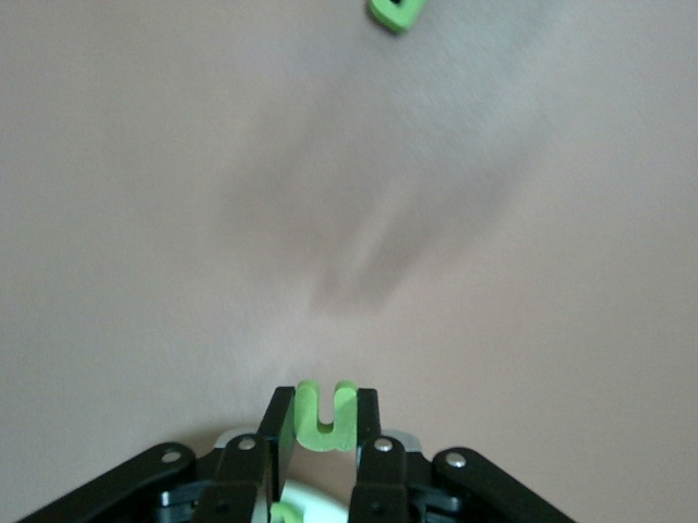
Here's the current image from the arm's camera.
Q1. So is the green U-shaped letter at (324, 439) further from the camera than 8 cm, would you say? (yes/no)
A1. yes

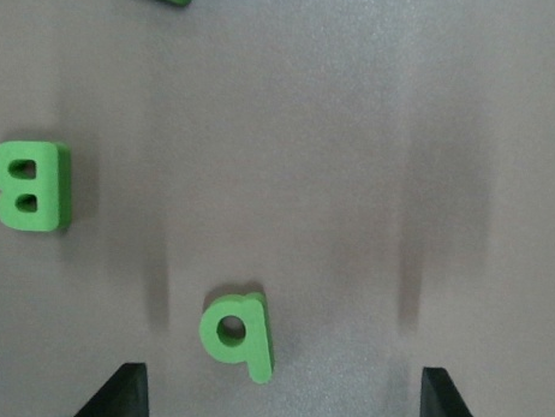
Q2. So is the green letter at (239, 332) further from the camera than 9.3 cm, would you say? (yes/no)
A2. yes

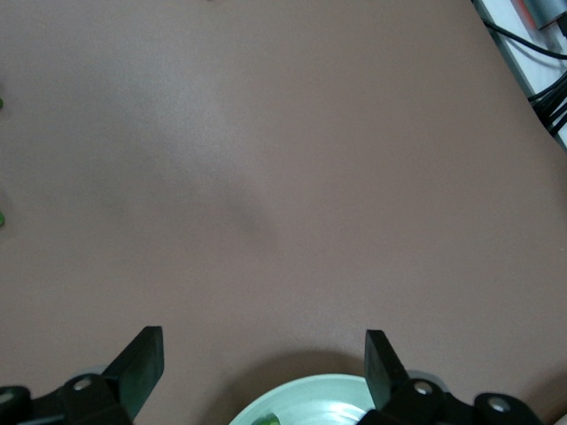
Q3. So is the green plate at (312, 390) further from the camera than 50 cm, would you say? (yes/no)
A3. no

